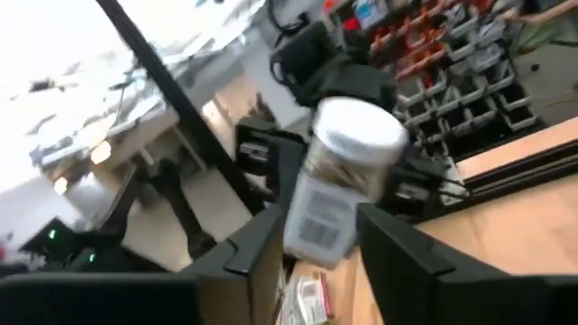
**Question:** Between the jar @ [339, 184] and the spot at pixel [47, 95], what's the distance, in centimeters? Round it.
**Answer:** about 443 cm

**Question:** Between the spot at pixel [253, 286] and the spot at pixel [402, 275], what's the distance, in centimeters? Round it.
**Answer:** about 4 cm

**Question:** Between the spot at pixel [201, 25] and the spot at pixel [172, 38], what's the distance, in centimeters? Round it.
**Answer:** about 45 cm

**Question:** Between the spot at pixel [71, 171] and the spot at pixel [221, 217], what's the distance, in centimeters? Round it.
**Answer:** about 208 cm

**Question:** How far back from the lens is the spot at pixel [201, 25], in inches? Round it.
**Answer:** about 164 in

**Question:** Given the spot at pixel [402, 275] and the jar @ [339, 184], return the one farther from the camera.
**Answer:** the jar @ [339, 184]

